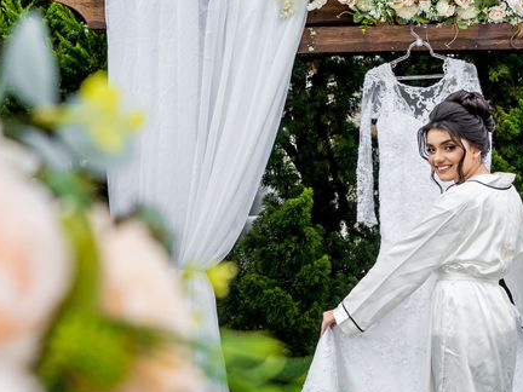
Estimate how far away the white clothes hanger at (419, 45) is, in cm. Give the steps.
Opposite edges: (391, 60), (444, 60)
Real size ≈ 23.4 cm
Size in pixels = 444 - 391 = 53 px
Focal length ≈ 940 px
Distance = focal length × real size / size in pixels = 940 × 23.4 / 53 = 415.0 cm
